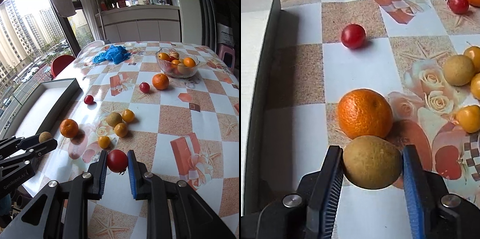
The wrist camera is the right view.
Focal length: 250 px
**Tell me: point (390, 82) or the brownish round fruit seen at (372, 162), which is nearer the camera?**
brownish round fruit seen at (372, 162)

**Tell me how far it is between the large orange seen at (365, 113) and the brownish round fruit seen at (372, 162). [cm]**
5.4

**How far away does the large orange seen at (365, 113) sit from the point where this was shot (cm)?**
15.6

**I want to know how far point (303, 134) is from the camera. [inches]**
7.1

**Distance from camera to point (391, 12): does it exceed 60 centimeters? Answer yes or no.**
no

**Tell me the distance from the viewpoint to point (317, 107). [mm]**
192

